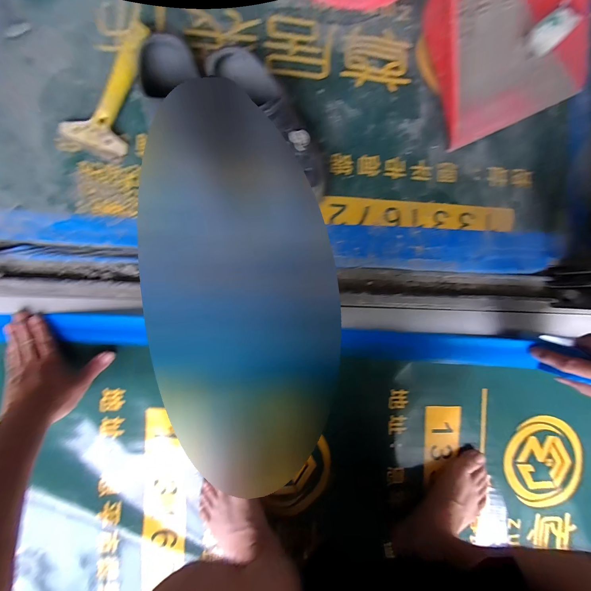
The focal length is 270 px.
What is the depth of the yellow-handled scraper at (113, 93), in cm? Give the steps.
Edges: (137, 19), (111, 161)
Physical size ~ 21.3 cm
Size in pixels = sqrt((137 - 111)**2 + (161 - 19)**2) = 144 px
Depth = focal length * physical size / size in pixels = 270 * 21.3 / 144 = 39.9 cm
